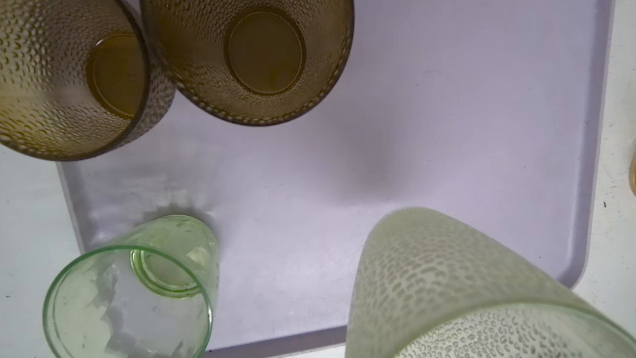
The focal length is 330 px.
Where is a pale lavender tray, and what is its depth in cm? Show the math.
Pixel: (456, 118)
Edges: (66, 193), (606, 61)
Apparent size = sqrt((606 - 66)^2 + (193 - 61)^2) = 556 px
Physical size: about 38.9 cm
Distance = focal length * physical size / apparent size = 330 * 38.9 / 556 = 23.1 cm
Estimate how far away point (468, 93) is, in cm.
24.5
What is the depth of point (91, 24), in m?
0.18
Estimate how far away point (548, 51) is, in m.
0.25
